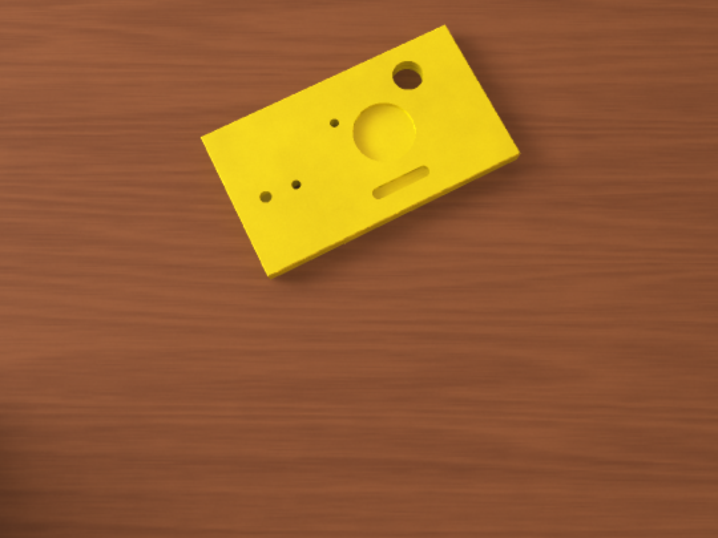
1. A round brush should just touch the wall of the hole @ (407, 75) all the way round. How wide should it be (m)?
~0.018 metres
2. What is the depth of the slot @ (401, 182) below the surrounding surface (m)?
~0.003 metres
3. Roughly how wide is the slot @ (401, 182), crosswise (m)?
~0.007 metres
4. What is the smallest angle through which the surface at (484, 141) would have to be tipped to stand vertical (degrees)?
~90 deg
